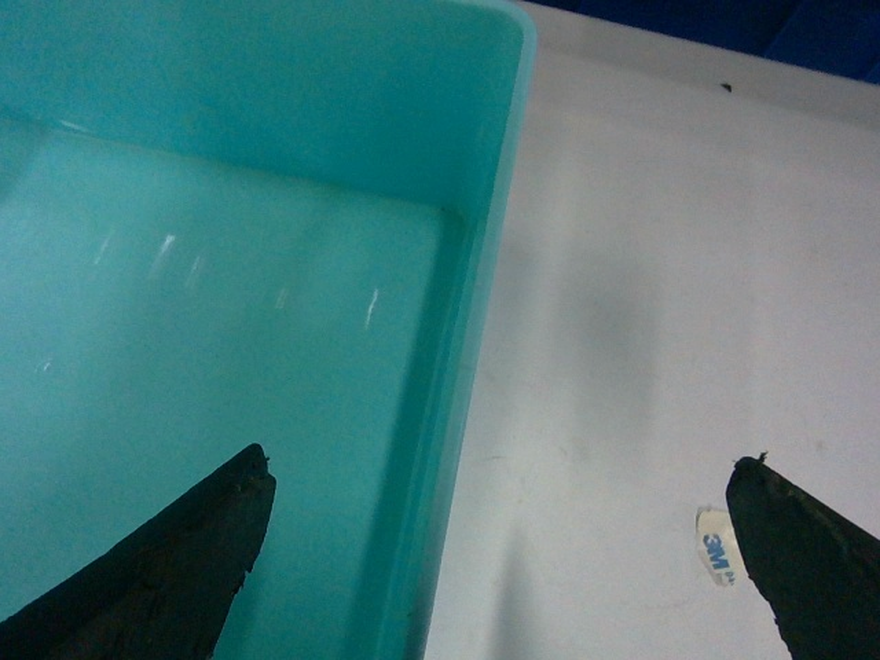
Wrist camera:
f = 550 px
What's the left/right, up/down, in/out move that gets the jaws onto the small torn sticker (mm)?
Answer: right 91 mm, down 100 mm and forward 68 mm
